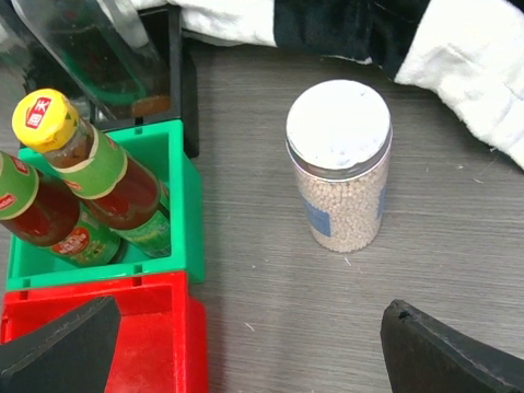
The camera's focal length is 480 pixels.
To be in line with the yellow-capped sauce bottle at pixel (119, 188), the fingertips should slide 3.2 in left.
The gripper's remaining advance to be level with the yellow-capped sauce bottle at pixel (119, 188) is 5.5 in.
The approach depth from the fingertips to the jar at pixel (339, 125) is about 5.3 in.
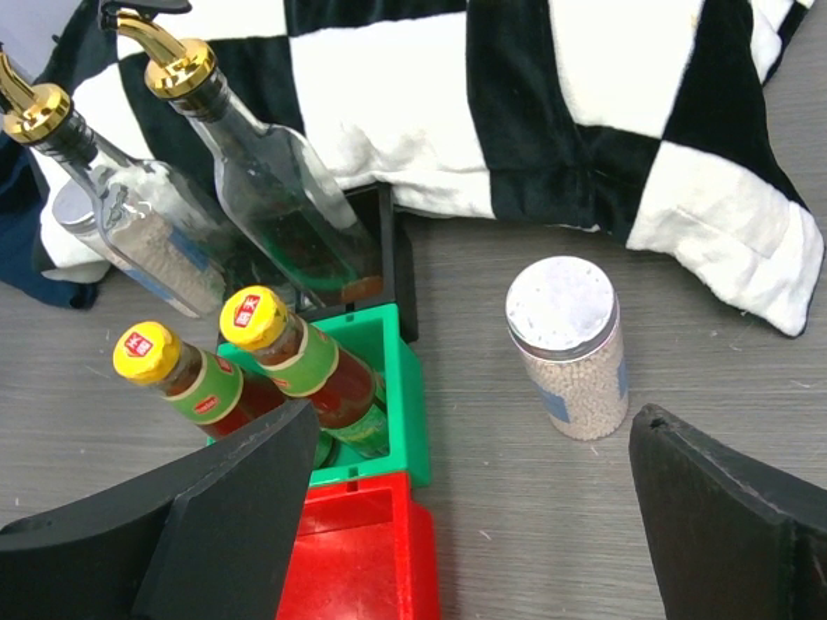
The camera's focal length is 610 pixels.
To be in line with the jar at pixel (563, 301), the fingertips should slide 1.8 in right.
The gripper's remaining advance to be level with the jar at pixel (563, 301) is 5.3 in.
